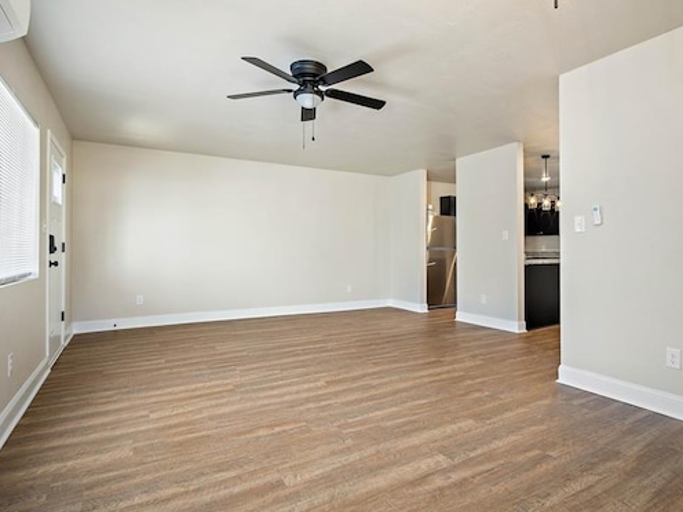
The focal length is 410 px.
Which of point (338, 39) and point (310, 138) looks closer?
point (338, 39)

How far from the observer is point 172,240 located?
5.75 m

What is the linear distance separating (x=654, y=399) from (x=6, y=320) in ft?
13.0

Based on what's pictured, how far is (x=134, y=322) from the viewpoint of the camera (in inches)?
218

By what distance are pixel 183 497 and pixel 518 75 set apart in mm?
3349

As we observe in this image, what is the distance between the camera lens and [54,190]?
4114 millimetres

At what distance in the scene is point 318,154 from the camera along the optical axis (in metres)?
5.75

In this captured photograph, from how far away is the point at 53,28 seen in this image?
2.54 metres

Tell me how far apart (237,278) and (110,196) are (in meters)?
1.93

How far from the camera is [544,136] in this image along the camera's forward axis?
15.2 ft

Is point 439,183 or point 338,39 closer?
point 338,39

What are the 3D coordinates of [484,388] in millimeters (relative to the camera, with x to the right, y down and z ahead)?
(1061, 985, 2964)

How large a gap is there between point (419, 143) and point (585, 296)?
2863 mm

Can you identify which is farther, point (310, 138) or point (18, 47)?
point (310, 138)

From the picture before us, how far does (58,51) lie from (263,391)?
2683mm

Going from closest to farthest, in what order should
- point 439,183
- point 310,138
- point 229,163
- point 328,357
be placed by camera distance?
point 328,357 → point 310,138 → point 229,163 → point 439,183

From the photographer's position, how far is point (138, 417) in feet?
8.54

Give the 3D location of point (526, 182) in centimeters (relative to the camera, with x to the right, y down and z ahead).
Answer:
(373, -148, 799)

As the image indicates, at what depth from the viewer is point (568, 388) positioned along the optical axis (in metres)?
2.92

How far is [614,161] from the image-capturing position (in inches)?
107

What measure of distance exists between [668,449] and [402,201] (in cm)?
542

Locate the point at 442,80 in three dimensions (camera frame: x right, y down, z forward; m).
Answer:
(0.79, -1.37, 3.14)

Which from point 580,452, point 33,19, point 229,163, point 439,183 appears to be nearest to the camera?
point 580,452
